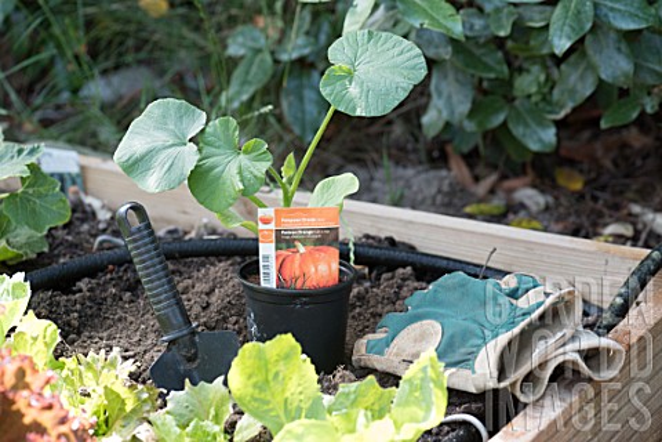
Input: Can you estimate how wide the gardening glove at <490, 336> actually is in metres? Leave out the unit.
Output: 0.11
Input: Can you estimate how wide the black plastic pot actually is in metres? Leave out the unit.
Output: 0.11
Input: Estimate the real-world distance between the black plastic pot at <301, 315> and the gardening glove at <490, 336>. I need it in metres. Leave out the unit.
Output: 0.19
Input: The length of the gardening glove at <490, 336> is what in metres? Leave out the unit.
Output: 0.27
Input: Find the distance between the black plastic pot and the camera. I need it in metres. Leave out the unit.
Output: 1.40
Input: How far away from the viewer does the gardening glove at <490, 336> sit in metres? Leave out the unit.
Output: 1.41
